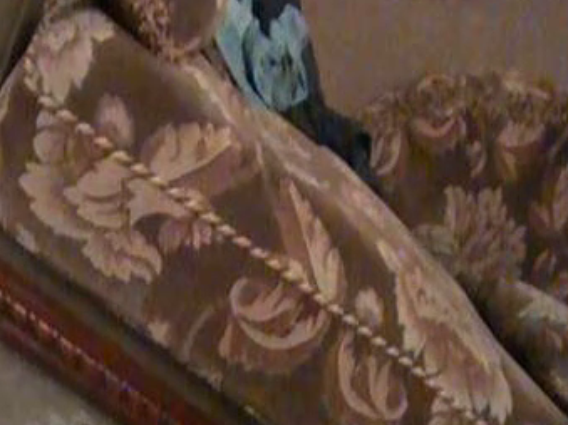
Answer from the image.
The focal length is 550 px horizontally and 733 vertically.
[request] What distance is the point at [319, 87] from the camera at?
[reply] 137.9 cm, roughly.
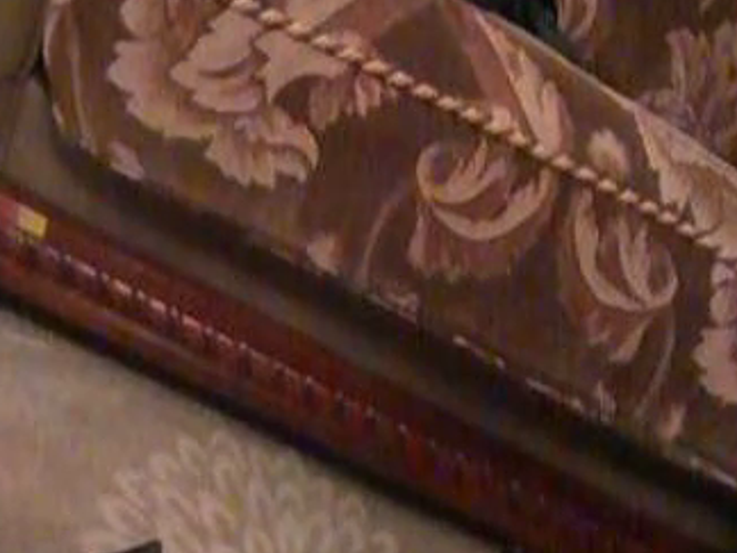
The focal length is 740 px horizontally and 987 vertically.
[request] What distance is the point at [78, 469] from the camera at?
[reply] 75.1 cm, roughly.
